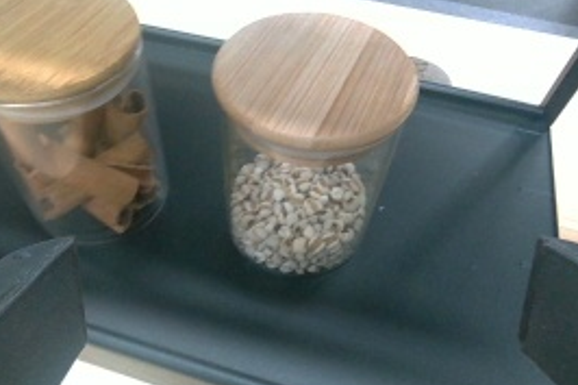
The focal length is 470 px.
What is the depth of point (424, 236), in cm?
22.3
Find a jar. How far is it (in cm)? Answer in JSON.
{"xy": [313, 75], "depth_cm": 15.5}
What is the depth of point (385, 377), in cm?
18.5
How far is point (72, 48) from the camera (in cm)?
15.6
